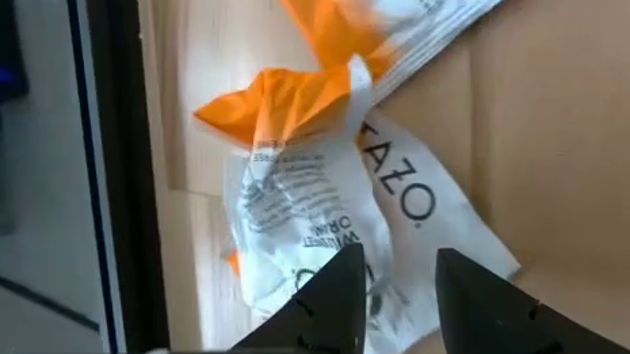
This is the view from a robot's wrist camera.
What is the true 3D distance from the surface at (541, 212) to the surface at (619, 290)?
Answer:
About 1.0 in.
What is the true 3D distance from the surface at (15, 209) to the surface at (473, 84)?
Answer:
About 112.1 in.
What is the true 3D distance from the surface at (381, 148) to the surface at (369, 117)?
Answer:
About 0.4 in.
What distance is the surface at (369, 117) from the camera at?
Answer:
About 4.8 in.
how far away is the surface at (619, 290) from the camera in this shot
Answer:
About 3.7 in.
